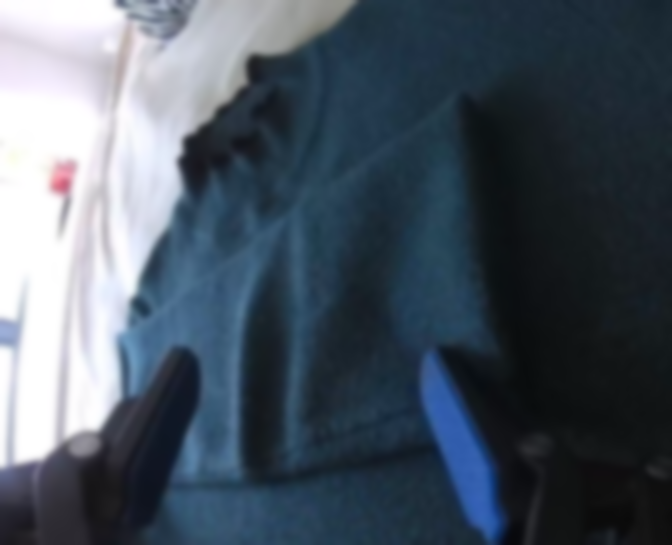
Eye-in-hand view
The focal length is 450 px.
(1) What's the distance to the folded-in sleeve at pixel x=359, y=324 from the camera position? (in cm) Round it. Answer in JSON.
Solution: {"estimate_cm": 16}
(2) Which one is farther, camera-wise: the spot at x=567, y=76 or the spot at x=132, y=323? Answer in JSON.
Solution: {"estimate": "spot at x=132, y=323"}
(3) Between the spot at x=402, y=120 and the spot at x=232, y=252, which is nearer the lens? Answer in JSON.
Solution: {"estimate": "spot at x=402, y=120"}
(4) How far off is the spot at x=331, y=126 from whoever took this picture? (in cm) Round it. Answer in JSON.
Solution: {"estimate_cm": 20}
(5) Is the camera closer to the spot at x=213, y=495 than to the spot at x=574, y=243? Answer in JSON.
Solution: {"estimate": false}
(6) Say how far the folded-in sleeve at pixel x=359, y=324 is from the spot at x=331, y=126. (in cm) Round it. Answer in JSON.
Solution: {"estimate_cm": 10}
